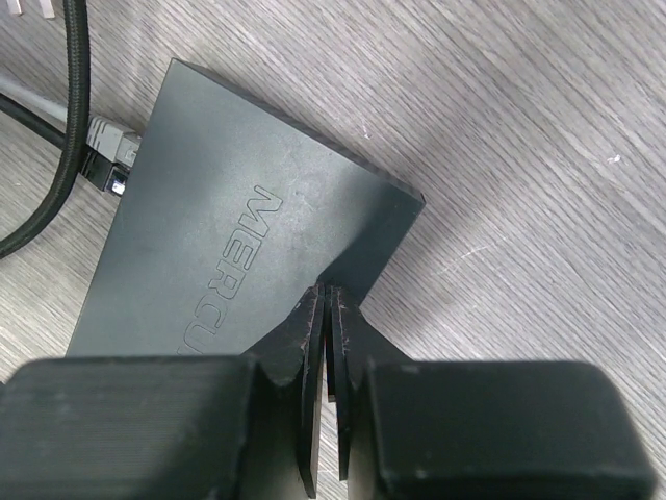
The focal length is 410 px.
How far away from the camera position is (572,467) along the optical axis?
29mm

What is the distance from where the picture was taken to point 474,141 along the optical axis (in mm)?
153

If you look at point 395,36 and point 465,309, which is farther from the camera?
point 465,309

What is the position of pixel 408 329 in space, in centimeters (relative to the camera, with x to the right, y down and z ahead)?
(3.2, 3.5, 17.9)

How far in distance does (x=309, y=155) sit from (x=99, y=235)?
0.116 m

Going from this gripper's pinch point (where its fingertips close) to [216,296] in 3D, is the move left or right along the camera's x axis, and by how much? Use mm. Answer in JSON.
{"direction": "left", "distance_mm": 43}

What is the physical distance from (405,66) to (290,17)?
0.046 metres

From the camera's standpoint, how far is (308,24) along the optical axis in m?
0.150

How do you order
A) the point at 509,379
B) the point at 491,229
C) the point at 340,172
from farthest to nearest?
the point at 491,229 > the point at 340,172 > the point at 509,379

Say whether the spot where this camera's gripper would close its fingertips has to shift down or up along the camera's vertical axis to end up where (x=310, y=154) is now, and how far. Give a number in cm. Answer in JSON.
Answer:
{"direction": "up", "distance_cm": 5.0}

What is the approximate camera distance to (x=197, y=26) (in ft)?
0.512

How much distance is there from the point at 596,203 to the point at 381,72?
0.313ft

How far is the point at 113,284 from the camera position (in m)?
0.164

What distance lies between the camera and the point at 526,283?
6.52 inches

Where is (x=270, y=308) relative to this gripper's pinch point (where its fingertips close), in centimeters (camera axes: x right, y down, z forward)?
(-2.2, 0.5, 0.8)

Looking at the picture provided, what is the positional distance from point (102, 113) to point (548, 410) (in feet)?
0.638

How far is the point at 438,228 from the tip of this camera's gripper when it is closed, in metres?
0.054

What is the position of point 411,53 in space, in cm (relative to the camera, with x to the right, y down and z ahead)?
(2.8, -7.2, 14.8)

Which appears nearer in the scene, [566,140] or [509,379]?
[509,379]

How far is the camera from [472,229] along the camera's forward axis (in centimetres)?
16.3

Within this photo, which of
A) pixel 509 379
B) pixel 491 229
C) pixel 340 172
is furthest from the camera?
pixel 491 229

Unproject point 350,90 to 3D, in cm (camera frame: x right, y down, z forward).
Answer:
(0.6, -6.1, 15.5)

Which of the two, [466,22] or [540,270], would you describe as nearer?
[466,22]

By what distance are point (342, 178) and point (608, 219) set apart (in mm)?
103

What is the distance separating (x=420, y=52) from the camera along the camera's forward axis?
0.484 feet

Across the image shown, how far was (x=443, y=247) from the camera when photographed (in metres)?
0.166

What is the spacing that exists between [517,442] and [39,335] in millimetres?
249
